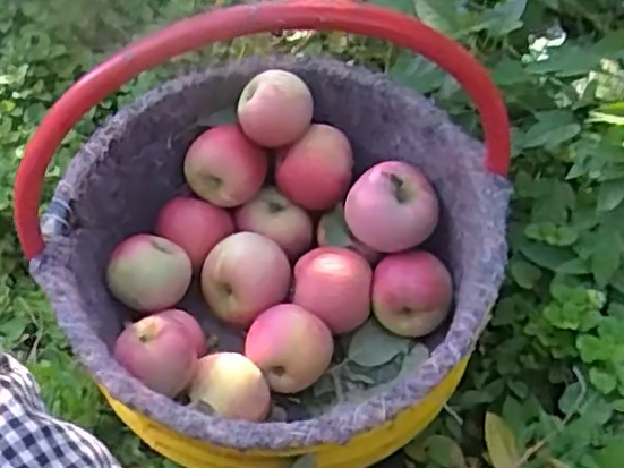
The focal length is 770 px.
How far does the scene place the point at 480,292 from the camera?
1.872 ft

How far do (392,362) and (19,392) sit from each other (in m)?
0.463

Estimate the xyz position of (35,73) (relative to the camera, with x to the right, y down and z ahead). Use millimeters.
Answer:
(-331, -193, 891)

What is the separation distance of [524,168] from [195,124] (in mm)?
312

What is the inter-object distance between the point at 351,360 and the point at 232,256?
14.8 cm

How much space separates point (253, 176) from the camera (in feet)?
2.476

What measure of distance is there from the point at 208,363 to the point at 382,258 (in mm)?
190

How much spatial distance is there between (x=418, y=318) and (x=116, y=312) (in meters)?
0.279

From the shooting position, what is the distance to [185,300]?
76.3cm

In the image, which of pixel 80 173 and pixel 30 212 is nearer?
pixel 30 212

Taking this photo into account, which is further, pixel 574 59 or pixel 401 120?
pixel 401 120

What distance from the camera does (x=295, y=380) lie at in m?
0.688

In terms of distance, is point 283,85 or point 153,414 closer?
point 153,414

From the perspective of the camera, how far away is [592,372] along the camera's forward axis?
1.996 ft

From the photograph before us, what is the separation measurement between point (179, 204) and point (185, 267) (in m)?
0.084

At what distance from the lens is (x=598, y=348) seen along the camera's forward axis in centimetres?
59.6

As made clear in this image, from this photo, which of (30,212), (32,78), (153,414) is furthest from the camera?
(32,78)

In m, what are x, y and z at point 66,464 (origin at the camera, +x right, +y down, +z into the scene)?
(-0.101, 0.095, 0.306)

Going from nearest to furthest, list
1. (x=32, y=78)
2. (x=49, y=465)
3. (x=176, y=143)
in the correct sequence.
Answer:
(x=49, y=465)
(x=176, y=143)
(x=32, y=78)

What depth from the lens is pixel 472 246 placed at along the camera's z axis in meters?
0.642

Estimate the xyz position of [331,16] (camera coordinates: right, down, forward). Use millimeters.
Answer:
(11, -137, 489)

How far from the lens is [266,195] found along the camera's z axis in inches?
30.61

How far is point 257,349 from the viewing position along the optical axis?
0.688 m
